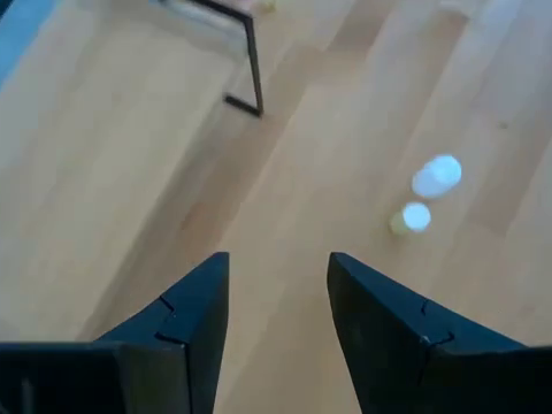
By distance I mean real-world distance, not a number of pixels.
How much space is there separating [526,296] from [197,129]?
1.298 ft

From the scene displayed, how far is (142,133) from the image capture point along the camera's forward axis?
316 millimetres

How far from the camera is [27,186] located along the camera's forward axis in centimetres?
30.7

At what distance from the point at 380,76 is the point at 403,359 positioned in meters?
0.476

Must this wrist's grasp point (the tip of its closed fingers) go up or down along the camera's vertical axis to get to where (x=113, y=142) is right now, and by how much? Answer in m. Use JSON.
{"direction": "up", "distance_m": 0.077}

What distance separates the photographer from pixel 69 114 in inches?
12.63

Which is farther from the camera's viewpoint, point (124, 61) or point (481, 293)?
point (481, 293)

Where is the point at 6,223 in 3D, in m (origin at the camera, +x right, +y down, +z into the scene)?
(-0.233, 0.014, 0.300)

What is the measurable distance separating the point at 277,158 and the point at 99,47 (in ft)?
0.753

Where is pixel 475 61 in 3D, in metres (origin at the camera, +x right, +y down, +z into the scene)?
(0.249, -0.182, 0.488)

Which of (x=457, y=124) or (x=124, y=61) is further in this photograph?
(x=457, y=124)

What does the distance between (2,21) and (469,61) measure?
1.867 m

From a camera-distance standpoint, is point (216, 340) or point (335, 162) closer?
point (216, 340)

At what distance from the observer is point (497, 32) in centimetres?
49.6

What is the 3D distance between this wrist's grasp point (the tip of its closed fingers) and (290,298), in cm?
33.2

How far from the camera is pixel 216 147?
1.541 ft

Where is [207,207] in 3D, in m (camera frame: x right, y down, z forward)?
(-0.085, 0.001, 0.453)

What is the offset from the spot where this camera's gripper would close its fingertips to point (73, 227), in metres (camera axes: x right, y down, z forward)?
(-0.172, -0.003, 0.190)

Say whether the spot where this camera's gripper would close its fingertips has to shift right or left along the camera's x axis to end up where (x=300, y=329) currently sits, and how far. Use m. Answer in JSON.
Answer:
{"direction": "right", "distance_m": 0.027}

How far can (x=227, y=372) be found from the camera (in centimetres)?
41.4

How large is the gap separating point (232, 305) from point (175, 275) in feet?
0.255

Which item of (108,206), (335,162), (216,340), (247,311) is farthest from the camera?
(335,162)

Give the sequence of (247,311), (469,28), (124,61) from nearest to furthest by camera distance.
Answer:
(124,61) < (247,311) < (469,28)

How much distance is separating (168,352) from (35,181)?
1.057 feet

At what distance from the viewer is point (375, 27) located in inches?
19.72

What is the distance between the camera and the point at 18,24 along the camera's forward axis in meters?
1.503

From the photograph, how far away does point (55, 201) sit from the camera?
304 mm
